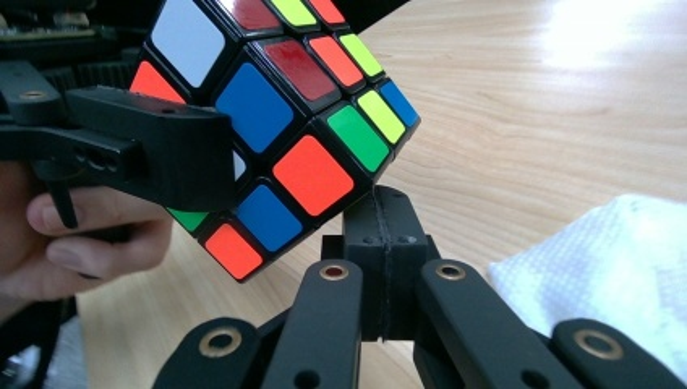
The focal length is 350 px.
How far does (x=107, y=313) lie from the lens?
0.261m

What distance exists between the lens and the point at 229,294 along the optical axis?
23.1cm

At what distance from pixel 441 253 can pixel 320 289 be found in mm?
134

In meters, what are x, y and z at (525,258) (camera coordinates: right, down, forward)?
(0.092, 0.032, 0.176)

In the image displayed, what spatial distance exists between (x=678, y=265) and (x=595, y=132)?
10.2 cm

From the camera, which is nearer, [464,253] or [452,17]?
[464,253]

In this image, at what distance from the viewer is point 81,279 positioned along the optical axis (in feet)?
0.533

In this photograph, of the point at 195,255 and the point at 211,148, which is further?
the point at 195,255

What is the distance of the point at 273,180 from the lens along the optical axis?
0.229ft

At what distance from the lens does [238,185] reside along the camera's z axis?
0.234 feet

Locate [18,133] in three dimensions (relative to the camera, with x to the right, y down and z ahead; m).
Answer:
(-0.061, -0.011, 0.065)

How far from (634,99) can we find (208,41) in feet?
0.908

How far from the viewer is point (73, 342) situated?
25.2cm

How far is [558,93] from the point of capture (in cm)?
26.3

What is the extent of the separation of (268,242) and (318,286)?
0.015 meters

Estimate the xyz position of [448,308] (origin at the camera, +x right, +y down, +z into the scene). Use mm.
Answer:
(22, 23, 72)

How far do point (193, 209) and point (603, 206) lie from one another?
0.656 feet

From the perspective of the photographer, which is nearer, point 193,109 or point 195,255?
point 193,109

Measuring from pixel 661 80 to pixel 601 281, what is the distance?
173mm

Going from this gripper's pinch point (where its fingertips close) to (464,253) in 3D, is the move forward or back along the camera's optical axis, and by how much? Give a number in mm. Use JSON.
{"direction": "forward", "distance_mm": 79}

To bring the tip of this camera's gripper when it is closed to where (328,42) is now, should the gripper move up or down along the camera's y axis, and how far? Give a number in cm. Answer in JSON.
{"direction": "up", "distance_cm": 4.9}

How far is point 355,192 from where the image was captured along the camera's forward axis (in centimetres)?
6.9

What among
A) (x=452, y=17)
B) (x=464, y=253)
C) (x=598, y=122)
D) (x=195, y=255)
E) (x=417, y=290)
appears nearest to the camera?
(x=417, y=290)

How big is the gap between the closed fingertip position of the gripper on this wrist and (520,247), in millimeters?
110

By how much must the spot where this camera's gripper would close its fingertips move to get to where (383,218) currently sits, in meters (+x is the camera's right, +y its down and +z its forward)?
(0.003, 0.001, -0.006)

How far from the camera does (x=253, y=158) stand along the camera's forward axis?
6.8cm

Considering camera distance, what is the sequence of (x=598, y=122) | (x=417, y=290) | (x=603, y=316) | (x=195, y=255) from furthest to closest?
(x=195, y=255) > (x=598, y=122) > (x=603, y=316) > (x=417, y=290)
